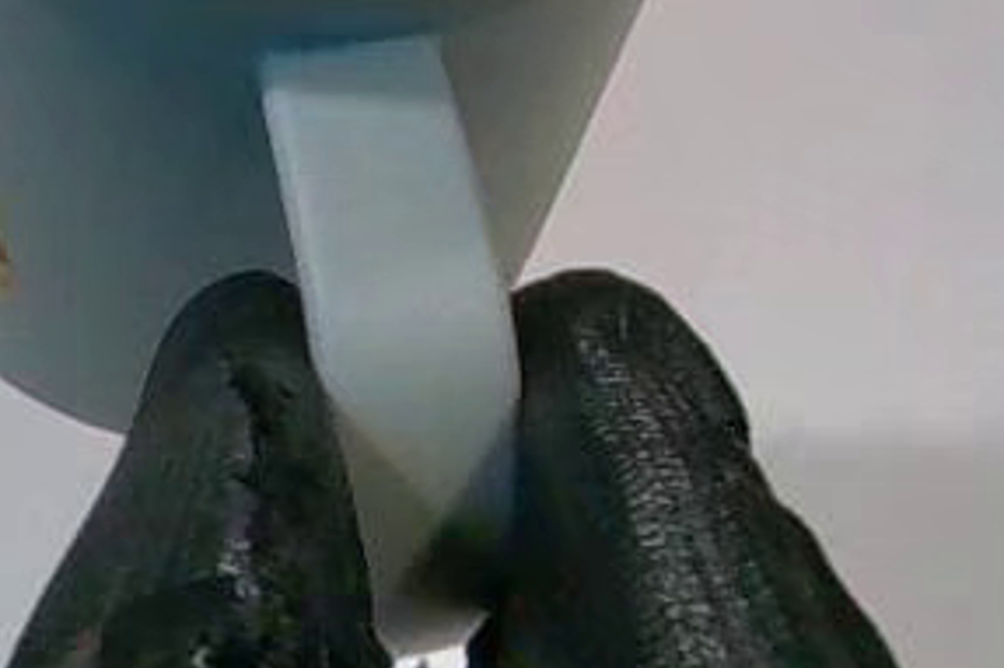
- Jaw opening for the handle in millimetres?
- 11 mm
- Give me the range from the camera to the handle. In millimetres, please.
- 81 mm
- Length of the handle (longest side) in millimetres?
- 35 mm
